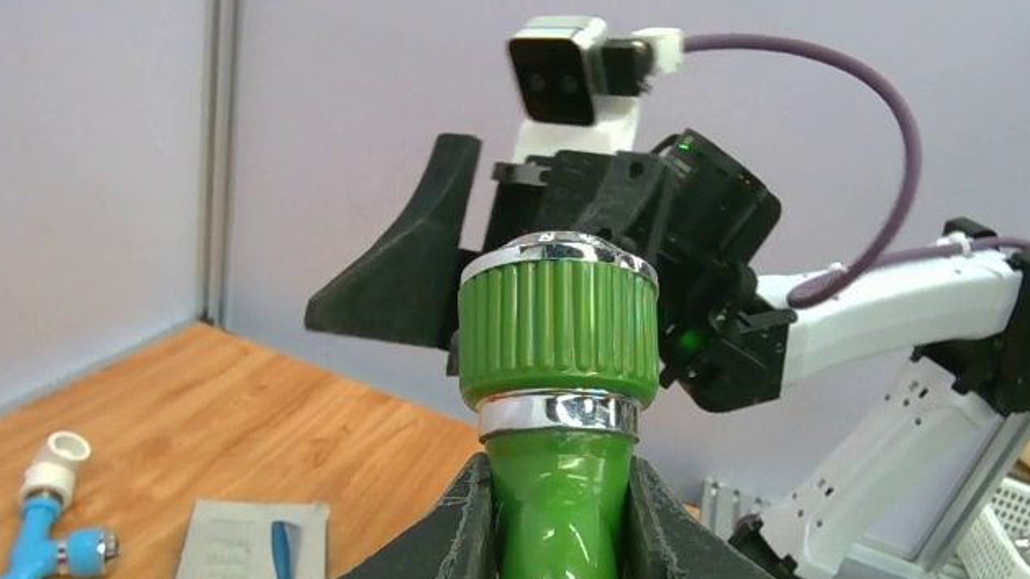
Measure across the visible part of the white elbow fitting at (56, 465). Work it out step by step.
Physical size ~ 5.7 cm
Edges: (46, 493), (70, 432)
Apparent size = sqrt((70 - 46)**2 + (493 - 432)**2) = 66 px
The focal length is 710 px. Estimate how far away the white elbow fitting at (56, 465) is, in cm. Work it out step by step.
Distance from the camera = focal length * physical size / apparent size = 710 * 5.7 / 66 = 61.3 cm
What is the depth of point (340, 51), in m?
0.82
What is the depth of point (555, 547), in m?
0.11
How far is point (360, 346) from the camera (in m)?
0.97
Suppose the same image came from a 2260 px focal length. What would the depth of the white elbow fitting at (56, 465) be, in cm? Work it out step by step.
Distance from the camera = focal length * physical size / apparent size = 2260 * 5.7 / 66 = 195.2 cm
